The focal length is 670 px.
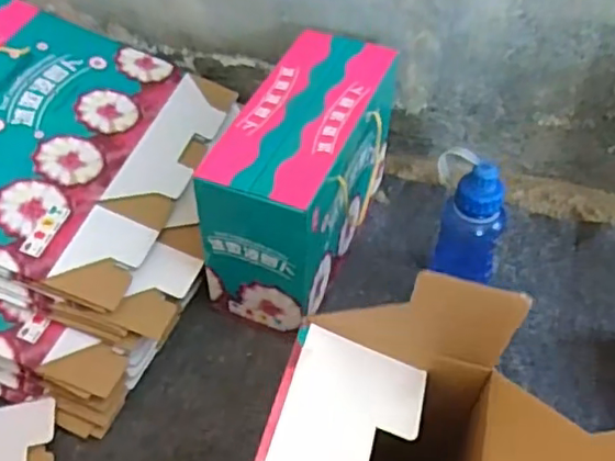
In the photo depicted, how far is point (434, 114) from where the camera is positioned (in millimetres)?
1036

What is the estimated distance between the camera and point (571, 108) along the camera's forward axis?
959 mm

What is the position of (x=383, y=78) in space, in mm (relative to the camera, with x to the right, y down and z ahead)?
(100, -200, 881)

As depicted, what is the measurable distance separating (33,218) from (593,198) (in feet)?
2.670

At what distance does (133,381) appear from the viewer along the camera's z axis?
83.8 cm

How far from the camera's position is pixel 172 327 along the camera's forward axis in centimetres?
89.6

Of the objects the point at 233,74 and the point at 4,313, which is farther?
the point at 233,74

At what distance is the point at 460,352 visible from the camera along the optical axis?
47.5 centimetres

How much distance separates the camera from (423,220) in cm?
103.7

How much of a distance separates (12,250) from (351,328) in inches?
20.06

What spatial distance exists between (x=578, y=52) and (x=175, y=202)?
0.579m

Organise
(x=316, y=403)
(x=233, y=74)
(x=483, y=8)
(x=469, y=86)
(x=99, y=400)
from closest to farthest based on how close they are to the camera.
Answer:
(x=316, y=403)
(x=99, y=400)
(x=483, y=8)
(x=469, y=86)
(x=233, y=74)

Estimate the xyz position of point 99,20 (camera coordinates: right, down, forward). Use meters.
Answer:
(-0.344, -0.347, 1.092)

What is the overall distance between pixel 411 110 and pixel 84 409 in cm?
63.7

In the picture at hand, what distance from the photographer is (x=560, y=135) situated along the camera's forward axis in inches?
39.28

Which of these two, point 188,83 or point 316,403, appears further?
point 188,83

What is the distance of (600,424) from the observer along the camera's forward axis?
0.833 m

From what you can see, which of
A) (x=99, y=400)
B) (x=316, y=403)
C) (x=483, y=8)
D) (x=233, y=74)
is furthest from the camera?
(x=233, y=74)

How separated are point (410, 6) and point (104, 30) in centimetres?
51.1

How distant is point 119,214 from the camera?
0.881 m

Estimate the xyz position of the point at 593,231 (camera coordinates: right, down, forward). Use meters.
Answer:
(0.430, 0.001, 1.016)

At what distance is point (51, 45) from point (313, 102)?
18.89 inches

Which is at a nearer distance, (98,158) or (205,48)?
(98,158)
